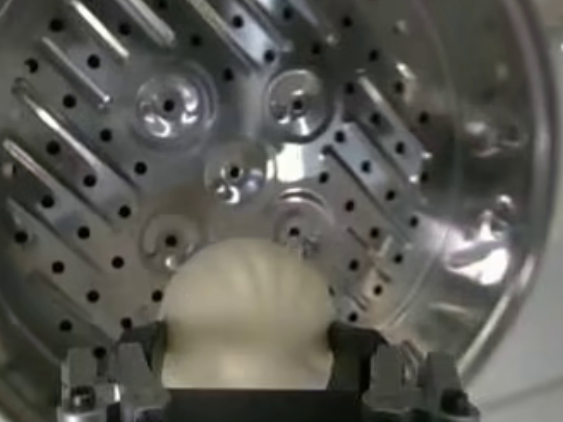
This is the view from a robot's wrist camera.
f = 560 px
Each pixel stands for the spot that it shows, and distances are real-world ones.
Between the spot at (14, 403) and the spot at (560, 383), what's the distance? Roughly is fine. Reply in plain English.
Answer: The Euclidean distance from the spot at (14, 403) to the spot at (560, 383) measures 58 centimetres.
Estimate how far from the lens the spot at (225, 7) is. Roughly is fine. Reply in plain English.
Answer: In camera coordinates, the spot at (225, 7) has a depth of 28 centimetres.
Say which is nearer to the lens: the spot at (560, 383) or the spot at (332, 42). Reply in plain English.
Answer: Looking at the spot at (560, 383) and the spot at (332, 42), the camera sits closer to the spot at (332, 42).
